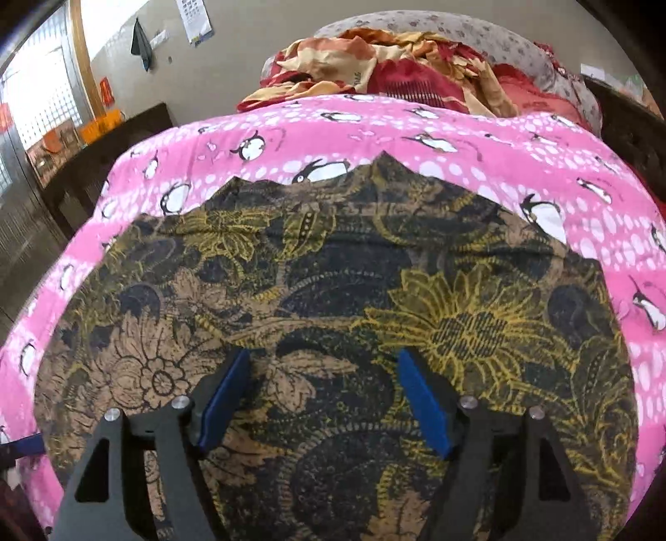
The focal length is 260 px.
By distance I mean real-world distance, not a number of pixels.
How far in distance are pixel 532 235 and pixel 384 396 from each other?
0.448 feet

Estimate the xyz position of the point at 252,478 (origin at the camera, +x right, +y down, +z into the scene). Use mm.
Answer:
(-27, 75, 75)

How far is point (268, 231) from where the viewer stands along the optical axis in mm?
164

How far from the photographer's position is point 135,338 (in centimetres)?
12.6

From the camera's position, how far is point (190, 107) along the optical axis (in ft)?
3.791

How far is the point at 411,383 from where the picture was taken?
8.8cm

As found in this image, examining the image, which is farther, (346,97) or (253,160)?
(346,97)

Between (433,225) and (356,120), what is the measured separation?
0.179 meters

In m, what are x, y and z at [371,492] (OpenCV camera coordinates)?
(0.018, 0.076, 0.069)

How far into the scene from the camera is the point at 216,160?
25.6cm

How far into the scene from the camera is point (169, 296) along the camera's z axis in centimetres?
14.3

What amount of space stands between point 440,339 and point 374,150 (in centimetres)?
16.1

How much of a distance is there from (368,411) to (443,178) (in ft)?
0.525

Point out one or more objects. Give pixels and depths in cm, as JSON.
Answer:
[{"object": "garment", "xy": [333, 291], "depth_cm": 13.1}]

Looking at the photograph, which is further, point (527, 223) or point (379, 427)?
point (527, 223)

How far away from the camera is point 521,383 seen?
3.25 inches

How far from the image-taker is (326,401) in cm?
9.4

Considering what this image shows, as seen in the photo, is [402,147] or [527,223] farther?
[402,147]
